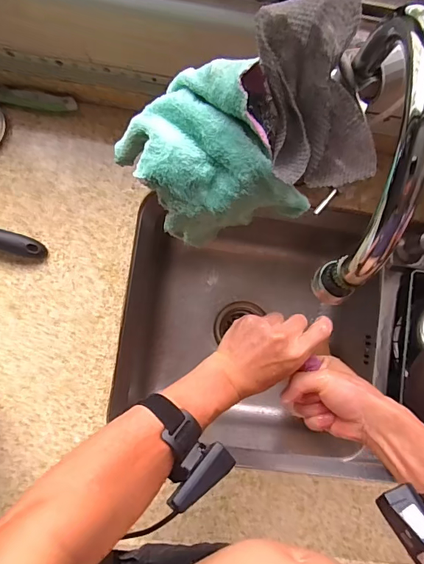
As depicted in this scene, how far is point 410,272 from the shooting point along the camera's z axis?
633 mm

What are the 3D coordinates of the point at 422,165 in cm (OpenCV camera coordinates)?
(11.8, -6.5, 23.5)

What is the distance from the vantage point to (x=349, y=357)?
718mm

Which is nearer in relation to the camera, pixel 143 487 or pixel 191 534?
pixel 143 487

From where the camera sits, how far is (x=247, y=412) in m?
0.765

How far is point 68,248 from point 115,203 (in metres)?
0.088

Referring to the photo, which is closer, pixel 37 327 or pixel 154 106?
pixel 154 106

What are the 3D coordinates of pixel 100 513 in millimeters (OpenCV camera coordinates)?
(-80, 166, 301)

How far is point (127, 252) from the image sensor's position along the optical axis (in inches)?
22.82

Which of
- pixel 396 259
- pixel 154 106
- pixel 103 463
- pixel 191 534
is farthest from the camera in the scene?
pixel 396 259

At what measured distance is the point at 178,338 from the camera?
0.773 m

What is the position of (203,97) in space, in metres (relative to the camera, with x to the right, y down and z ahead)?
(-0.007, -0.155, 0.360)

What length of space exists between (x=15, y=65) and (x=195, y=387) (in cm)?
45.9

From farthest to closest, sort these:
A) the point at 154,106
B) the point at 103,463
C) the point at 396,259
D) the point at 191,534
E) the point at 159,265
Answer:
the point at 159,265 > the point at 396,259 > the point at 191,534 > the point at 154,106 > the point at 103,463

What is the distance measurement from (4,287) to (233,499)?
413mm

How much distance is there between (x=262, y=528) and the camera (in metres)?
0.549

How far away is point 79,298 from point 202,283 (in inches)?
10.87

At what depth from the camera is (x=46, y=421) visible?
54.8 cm

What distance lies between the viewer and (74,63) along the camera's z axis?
0.537m

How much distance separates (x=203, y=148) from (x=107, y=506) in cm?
29.3

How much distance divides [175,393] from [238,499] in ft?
0.799

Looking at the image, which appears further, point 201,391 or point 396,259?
point 396,259

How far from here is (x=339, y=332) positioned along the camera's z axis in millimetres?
733
